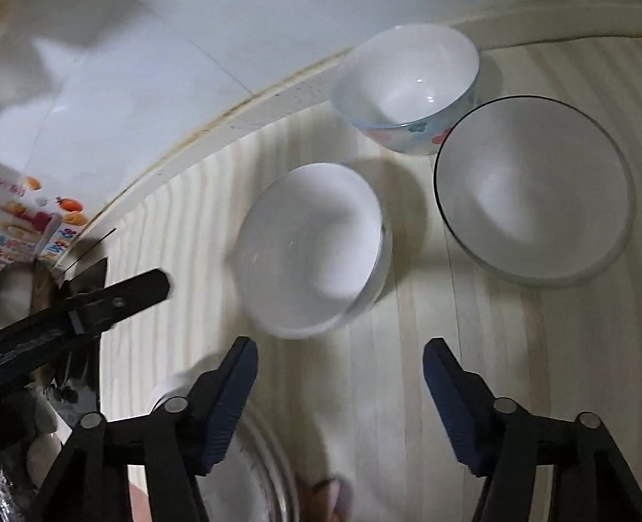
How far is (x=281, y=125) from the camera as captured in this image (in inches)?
12.71

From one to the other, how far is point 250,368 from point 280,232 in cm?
15.6

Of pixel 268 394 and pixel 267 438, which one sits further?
pixel 268 394

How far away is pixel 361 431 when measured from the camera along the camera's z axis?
0.199 meters

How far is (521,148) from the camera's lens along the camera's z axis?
170mm

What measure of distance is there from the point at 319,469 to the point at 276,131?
330 mm

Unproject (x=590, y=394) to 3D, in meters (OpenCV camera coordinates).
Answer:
(0.163, 0.083, 0.126)

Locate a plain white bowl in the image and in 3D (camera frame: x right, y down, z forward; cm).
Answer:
(313, 247), at (-0.6, -1.1, 25.8)

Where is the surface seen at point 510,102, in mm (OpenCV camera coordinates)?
(113, -97, 148)

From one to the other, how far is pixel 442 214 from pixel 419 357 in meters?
0.097

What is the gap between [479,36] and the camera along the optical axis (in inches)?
8.10

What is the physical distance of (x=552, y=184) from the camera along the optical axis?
0.556 ft

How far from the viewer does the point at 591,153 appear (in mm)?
126

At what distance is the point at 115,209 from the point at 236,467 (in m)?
0.472

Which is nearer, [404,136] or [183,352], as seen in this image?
[404,136]

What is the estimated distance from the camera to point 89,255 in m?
0.599

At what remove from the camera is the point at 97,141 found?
323 millimetres

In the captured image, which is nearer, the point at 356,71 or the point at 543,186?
the point at 543,186
